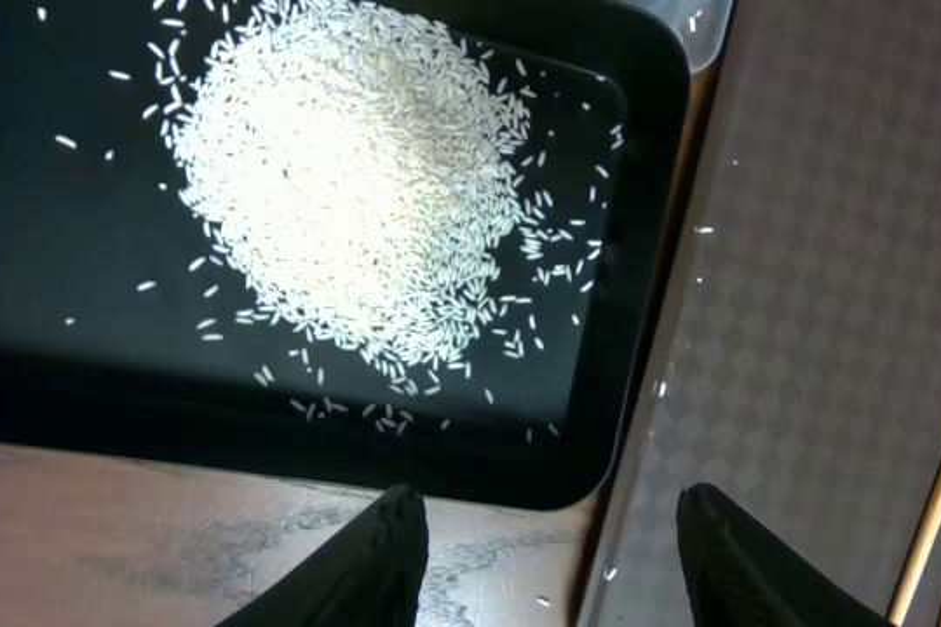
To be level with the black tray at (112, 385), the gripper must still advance 10.8 centimetres.
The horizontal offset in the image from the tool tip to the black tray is 16.5 centimetres to the left.
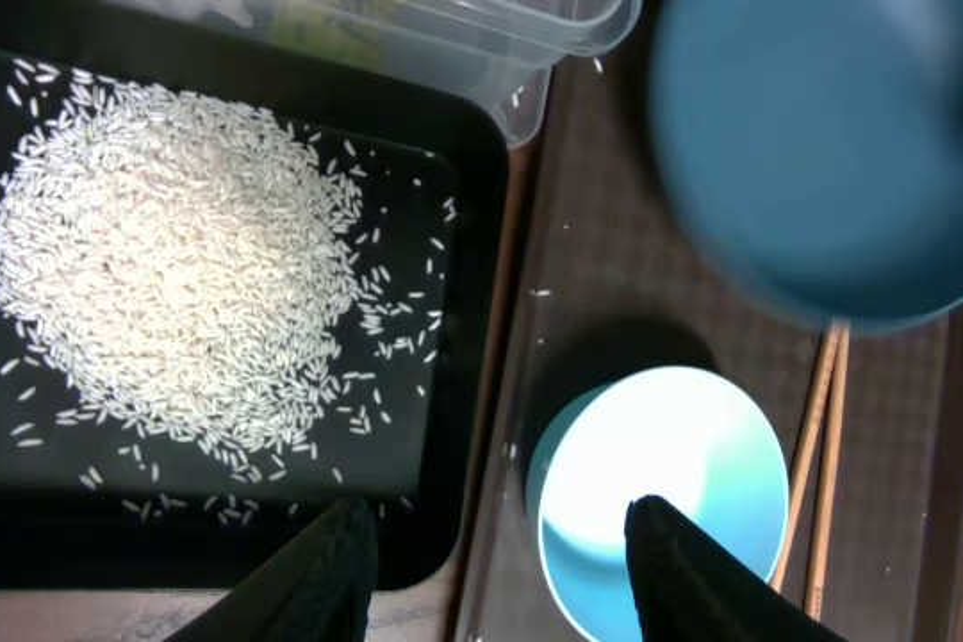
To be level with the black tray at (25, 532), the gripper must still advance 8.2 centimetres.
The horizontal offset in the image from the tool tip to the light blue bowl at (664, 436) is 8.3 centimetres to the right.
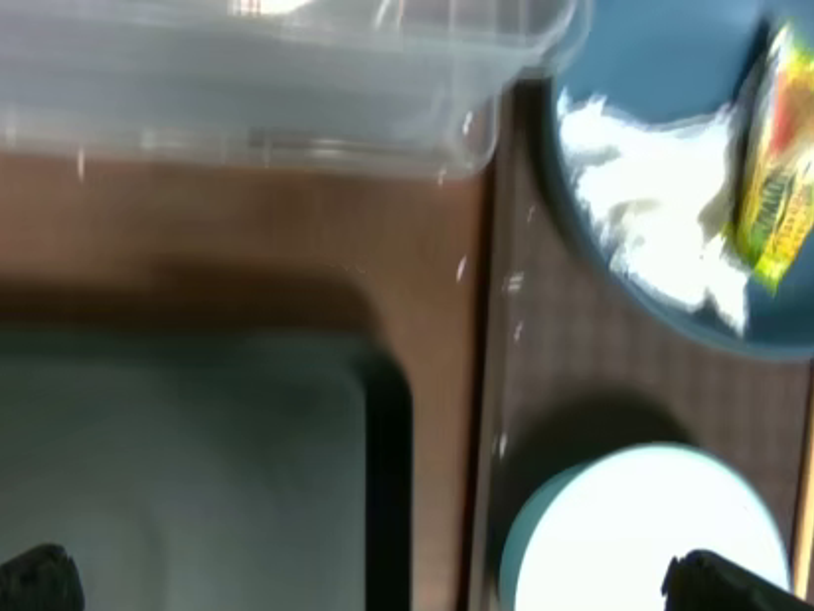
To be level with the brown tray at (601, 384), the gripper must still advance 19.6 centimetres.
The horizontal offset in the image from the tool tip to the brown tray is 10.9 centimetres to the right.
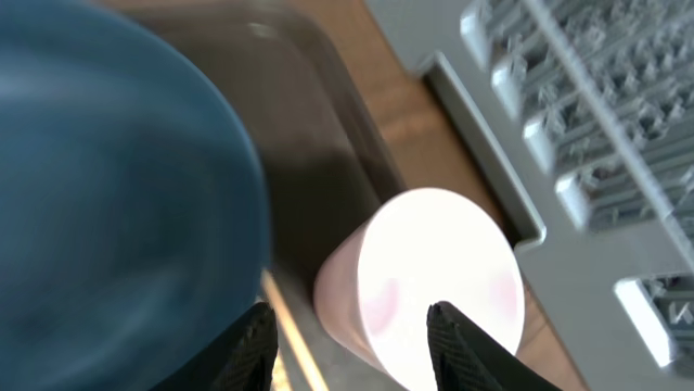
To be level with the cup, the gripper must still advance 6.1 centimetres.
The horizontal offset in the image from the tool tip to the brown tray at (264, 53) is 5.6 centimetres to the left.
